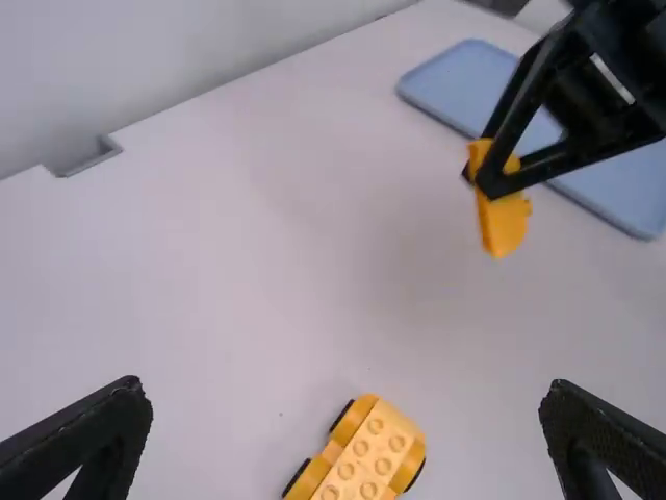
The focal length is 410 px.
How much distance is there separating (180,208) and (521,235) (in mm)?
291

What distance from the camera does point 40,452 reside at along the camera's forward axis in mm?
62

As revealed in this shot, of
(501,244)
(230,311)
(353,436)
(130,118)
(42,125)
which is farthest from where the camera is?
(130,118)

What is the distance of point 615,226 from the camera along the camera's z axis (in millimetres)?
469

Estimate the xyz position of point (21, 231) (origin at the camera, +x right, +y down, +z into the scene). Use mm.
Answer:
(-262, -18, 328)

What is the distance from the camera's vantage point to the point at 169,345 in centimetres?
29.5

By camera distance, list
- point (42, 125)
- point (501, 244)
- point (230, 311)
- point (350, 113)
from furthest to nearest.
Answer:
point (350, 113), point (42, 125), point (230, 311), point (501, 244)

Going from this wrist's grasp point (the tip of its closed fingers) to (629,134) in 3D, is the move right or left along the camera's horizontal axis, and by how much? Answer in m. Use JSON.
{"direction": "right", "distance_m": 0.125}

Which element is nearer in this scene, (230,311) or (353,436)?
(353,436)

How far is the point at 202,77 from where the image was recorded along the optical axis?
492 millimetres

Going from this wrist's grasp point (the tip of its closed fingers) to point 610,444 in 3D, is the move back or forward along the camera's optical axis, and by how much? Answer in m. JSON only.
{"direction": "back", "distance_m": 0.024}

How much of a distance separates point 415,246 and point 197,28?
0.34 metres

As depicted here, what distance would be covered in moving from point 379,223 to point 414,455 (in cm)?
22.1

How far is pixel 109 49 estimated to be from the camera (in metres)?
0.39

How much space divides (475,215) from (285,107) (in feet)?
0.85

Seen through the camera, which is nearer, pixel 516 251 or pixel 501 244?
pixel 501 244

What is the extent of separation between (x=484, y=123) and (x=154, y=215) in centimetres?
43.2

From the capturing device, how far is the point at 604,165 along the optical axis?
524 mm

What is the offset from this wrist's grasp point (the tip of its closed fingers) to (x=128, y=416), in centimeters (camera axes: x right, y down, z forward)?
(-4.6, 0.0, -0.8)

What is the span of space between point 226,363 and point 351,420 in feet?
0.33

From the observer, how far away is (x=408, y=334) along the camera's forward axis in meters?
0.34

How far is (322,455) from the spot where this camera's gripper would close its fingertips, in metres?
0.18

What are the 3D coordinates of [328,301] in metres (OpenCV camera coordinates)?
(-0.011, 0.040, 0.341)

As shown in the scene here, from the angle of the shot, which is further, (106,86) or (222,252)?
(106,86)

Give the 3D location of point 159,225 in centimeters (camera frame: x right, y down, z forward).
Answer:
(-16.1, -2.5, 35.7)

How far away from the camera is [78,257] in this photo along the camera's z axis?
0.32 m

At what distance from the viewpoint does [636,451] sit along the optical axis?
0.07 meters
